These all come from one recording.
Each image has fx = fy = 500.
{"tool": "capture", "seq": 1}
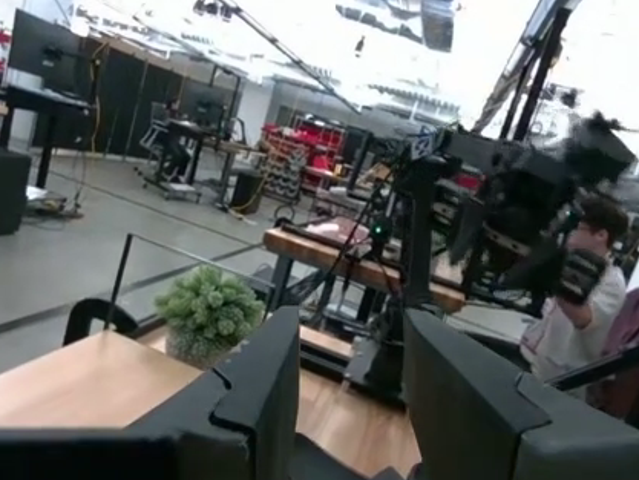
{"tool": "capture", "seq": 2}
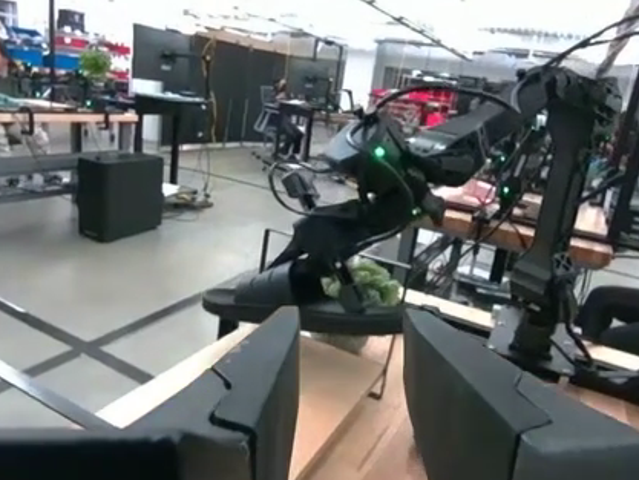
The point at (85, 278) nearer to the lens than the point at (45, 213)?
yep
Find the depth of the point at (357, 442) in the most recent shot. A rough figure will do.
2 ft
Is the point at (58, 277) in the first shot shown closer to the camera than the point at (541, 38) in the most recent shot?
yep
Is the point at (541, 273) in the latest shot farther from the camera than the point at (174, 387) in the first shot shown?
yep
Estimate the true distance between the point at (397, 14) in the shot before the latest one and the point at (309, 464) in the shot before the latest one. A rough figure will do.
17 ft
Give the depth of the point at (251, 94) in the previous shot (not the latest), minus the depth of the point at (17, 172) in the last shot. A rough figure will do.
7 ft
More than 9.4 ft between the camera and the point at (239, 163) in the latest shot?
yep
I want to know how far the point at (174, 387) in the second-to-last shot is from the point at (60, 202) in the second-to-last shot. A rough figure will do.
13 ft
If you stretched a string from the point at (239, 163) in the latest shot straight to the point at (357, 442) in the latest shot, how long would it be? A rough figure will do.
18 ft
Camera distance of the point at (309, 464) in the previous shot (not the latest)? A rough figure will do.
2 ft
